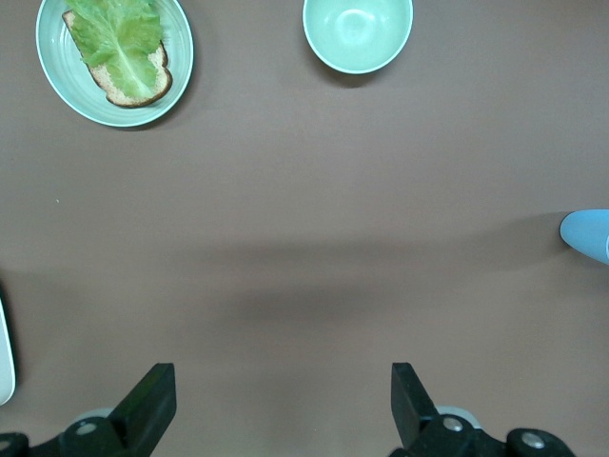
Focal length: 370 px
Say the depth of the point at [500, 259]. ~0.566 meters
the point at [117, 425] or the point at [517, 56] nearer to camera The point at [117, 425]
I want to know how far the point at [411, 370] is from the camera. ~0.140 meters
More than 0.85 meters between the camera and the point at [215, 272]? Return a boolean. False
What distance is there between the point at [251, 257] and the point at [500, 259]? ~0.381 meters
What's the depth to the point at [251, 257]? ~0.555 meters
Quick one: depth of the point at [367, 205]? ~0.545 meters
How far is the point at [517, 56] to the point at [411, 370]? ~0.539 meters
